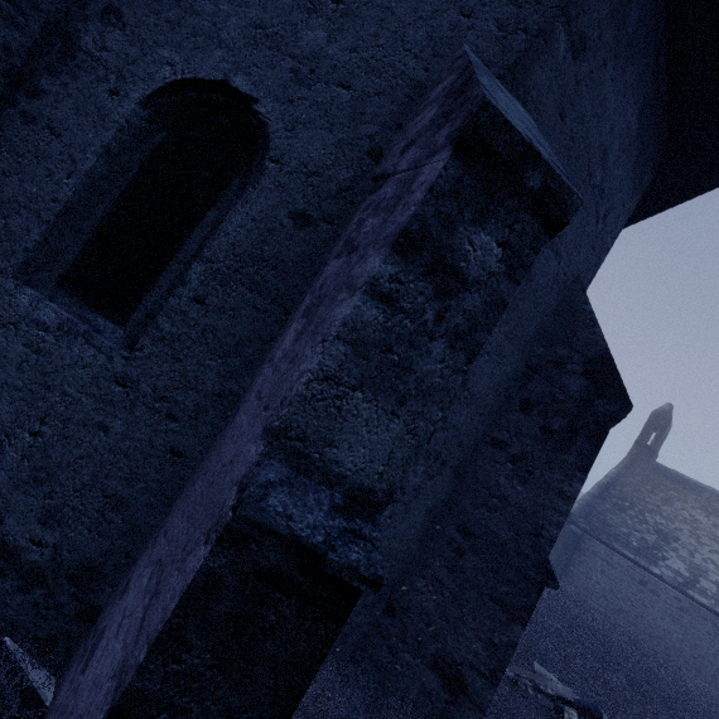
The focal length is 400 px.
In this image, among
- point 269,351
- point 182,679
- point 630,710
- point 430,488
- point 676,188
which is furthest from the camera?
point 630,710

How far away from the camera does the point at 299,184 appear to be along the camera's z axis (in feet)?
8.90

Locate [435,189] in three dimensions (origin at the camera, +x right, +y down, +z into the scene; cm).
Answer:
(33, -73, 172)

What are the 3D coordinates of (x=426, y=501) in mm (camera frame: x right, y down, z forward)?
(689, 1436, 4116)

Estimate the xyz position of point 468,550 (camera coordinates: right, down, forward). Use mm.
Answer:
(1135, 1976, 4205)

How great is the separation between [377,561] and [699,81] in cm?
556

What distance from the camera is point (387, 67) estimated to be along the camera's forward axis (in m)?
2.77

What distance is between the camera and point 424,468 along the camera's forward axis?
385cm

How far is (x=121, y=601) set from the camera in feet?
7.18

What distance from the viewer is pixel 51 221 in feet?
8.99

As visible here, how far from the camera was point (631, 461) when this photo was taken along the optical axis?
2655 centimetres

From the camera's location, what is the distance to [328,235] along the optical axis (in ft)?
8.77

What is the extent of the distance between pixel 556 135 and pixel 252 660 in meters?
4.05

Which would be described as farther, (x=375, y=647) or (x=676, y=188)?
(x=676, y=188)

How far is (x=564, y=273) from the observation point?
432 cm

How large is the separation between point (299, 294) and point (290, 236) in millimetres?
401

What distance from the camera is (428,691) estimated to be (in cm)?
399

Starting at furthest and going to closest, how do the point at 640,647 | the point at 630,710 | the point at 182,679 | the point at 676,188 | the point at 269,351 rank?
the point at 640,647 > the point at 630,710 > the point at 676,188 > the point at 269,351 > the point at 182,679

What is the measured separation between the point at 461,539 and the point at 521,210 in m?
3.55

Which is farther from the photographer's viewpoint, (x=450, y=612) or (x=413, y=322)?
(x=450, y=612)

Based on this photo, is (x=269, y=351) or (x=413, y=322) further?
(x=269, y=351)

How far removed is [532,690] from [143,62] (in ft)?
27.8

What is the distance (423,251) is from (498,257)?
40 cm
